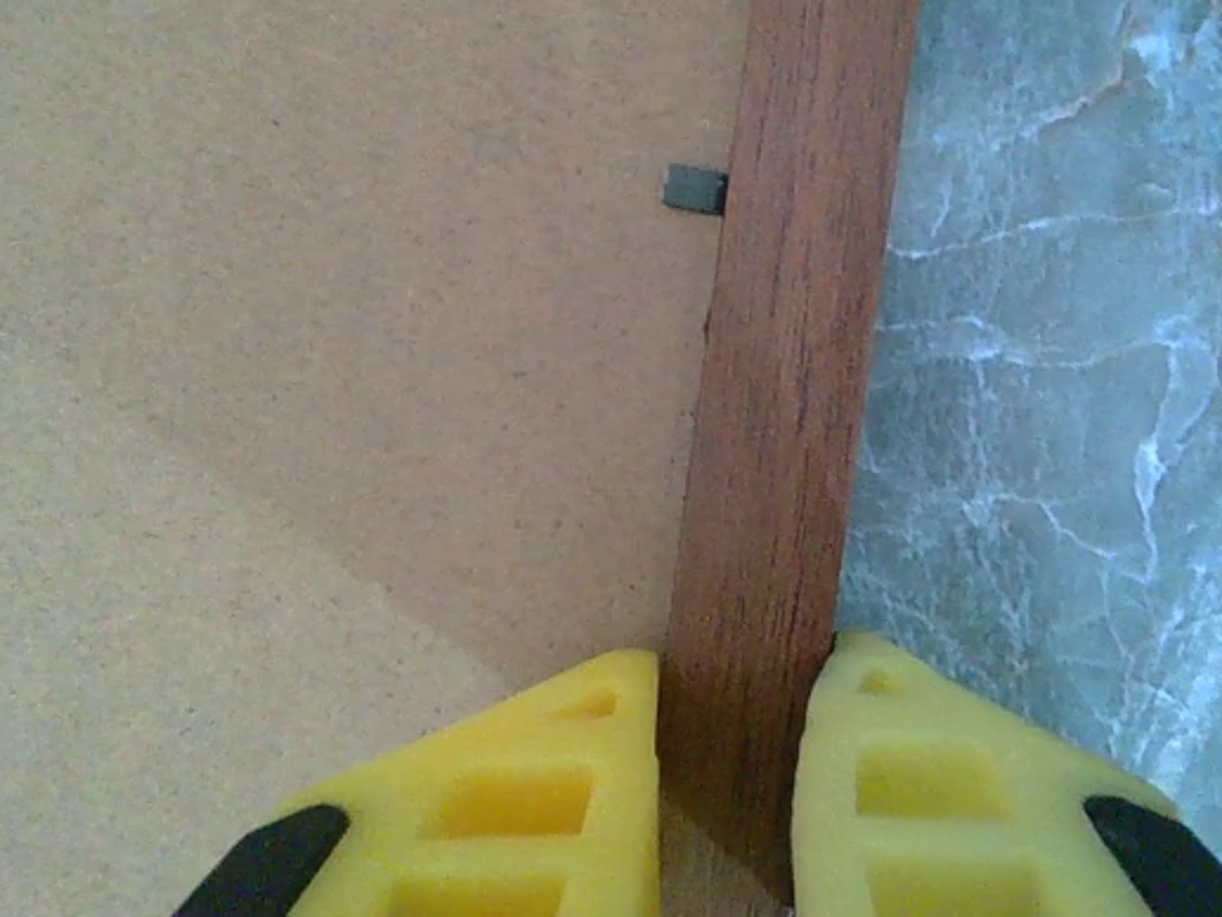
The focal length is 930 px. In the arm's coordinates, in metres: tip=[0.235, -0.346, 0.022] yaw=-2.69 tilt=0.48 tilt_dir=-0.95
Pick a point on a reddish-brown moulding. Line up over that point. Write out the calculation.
Reddish-brown moulding: pixel (795, 258)
Going straight down, the gripper lands at: (746, 667)
Error right in the picture ≈ 0.007 m
Error up in the picture ≈ 0.043 m
Picture right, in the arm's axes = (cos(yaw), sin(yaw)) = (cos(-2.69), sin(-2.69)) = (-0.900, -0.436)
Picture up, in the arm's axes = (-sin(yaw), cos(yaw)) = (0.436, -0.900)
Move = error right · picture right + error up · picture up = 0.007 · (-0.900, -0.436) + 0.043 · (0.436, -0.900) = (0.012, -0.042) m
Target = tip + move = (0.235, -0.346) + (0.012, -0.042) = (0.247, -0.388) m
Length of the move = √(0.012² + (-0.042)²) = 0.044 m
Lined up to begin with (within 0.02 m)? 0.044 ≥ 0.02, so no
